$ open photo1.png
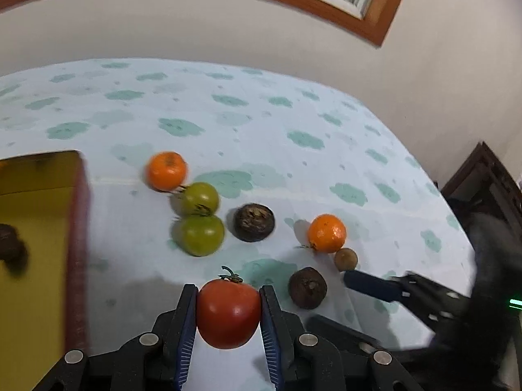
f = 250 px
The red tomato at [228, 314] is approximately 1.3 inches in width.
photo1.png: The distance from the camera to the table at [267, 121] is 15.3 inches.
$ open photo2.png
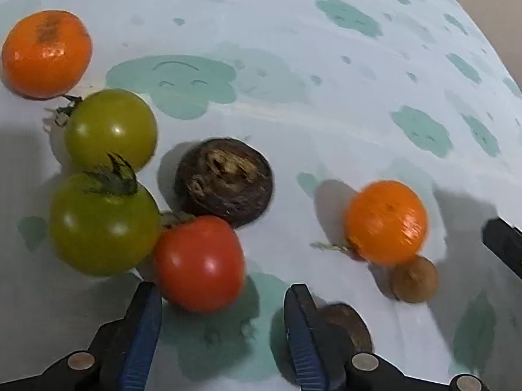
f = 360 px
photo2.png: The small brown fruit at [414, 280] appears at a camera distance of 5.8 inches.
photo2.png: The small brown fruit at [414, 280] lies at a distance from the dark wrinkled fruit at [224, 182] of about 3.9 inches.
